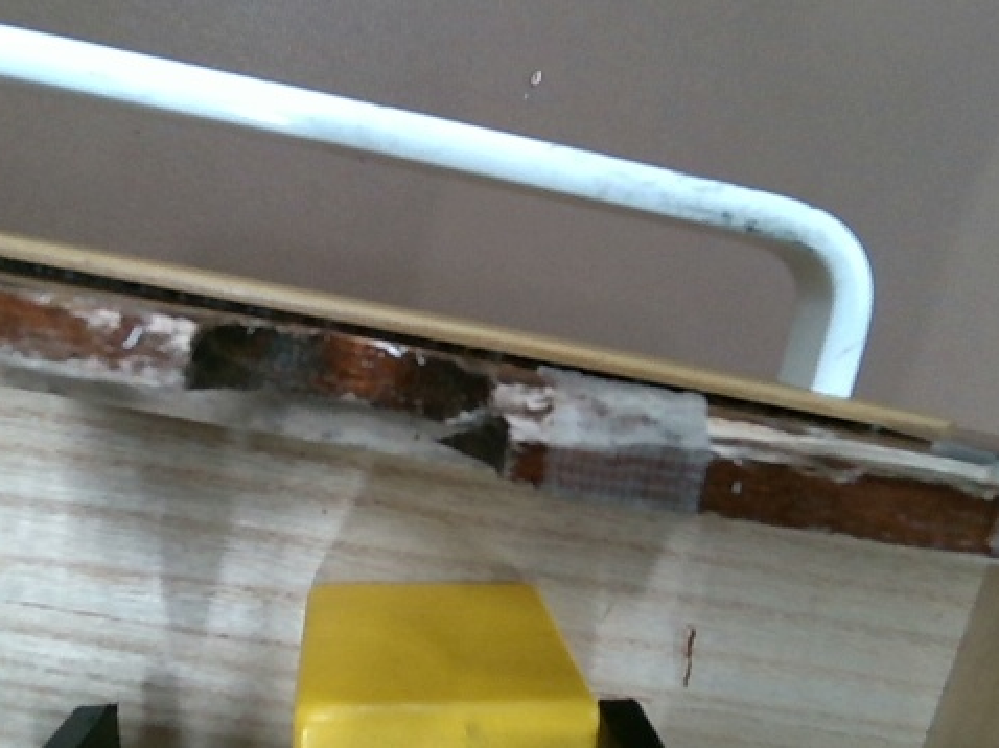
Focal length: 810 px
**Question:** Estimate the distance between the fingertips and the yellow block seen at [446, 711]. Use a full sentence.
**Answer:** The yellow block seen at [446, 711] lies roughly 43 mm from the fingertips.

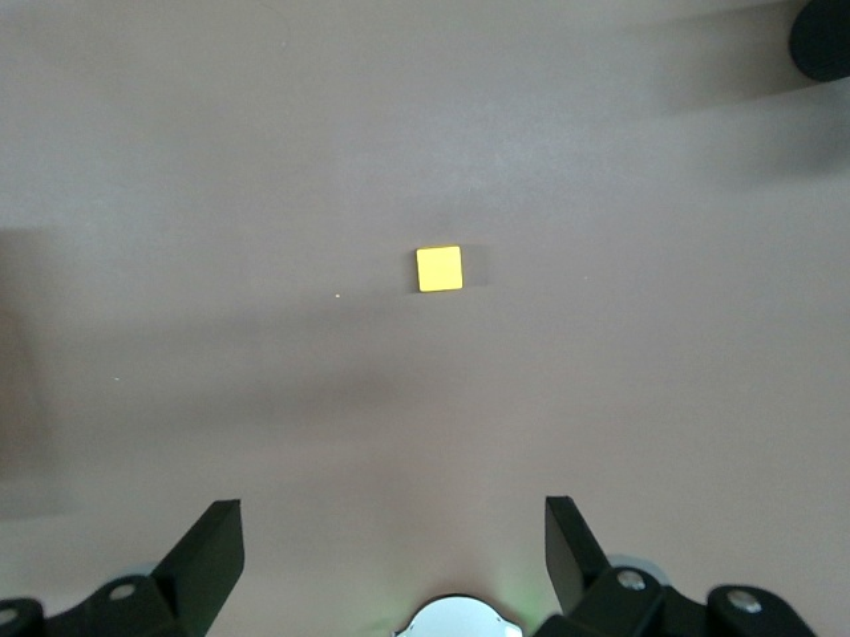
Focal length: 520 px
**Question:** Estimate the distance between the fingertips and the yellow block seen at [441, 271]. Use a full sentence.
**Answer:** The yellow block seen at [441, 271] lies roughly 447 mm from the fingertips.

